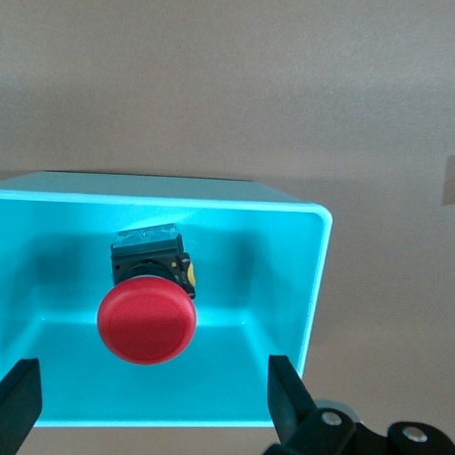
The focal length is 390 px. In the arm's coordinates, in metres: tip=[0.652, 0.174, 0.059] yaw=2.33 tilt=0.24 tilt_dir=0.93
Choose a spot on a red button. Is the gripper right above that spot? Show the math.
Red button: pixel (146, 324)
Spot straight below the gripper: (158, 287)
Offset right in the image ~ -0.002 m
Offset up in the image ~ 0.027 m (as if seen from straight overhead; perspective puts the point's pixel below the landing spot)
Image right, in the arm's axes = (cos(yaw), sin(yaw)) = (cos(2.33), sin(2.33)) = (-0.688, 0.725)
Image up, in the arm's axes = (-sin(yaw), cos(yaw)) = (-0.725, -0.688)
Move = offset right * image right + offset up * image up = -0.002 * (-0.688, 0.725) + 0.027 * (-0.725, -0.688) = (-0.018, -0.020) m
Goal = tip + move = (0.652, 0.174) + (-0.018, -0.020) = (0.634, 0.154) m
Length of the move = sqrt((-0.018)**2 + (-0.020)**2) = 0.027 m
Lined up (within 0.02 m)? 0.027 >= 0.02, so no
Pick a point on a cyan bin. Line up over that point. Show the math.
Cyan bin: pixel (312, 275)
Spot straight below the gripper: (158, 287)
Offset right in the image ~ 0.065 m
Offset up in the image ~ 0.039 m
Image right, in the arm's axes = (cos(yaw), sin(yaw)) = (cos(2.33), sin(2.33)) = (-0.688, 0.725)
Image up, in the arm's axes = (-sin(yaw), cos(yaw)) = (-0.725, -0.688)
Move = offset right * image right + offset up * image up = 0.065 * (-0.688, 0.725) + 0.039 * (-0.725, -0.688) = (-0.073, 0.020) m
Goal = tip + move = (0.652, 0.174) + (-0.073, 0.020) = (0.579, 0.194) m
Length of the move = sqrt((-0.073)**2 + 0.020**2) = 0.076 m
Lined up before the move (within 0.02 m)? 0.076 >= 0.02, so no
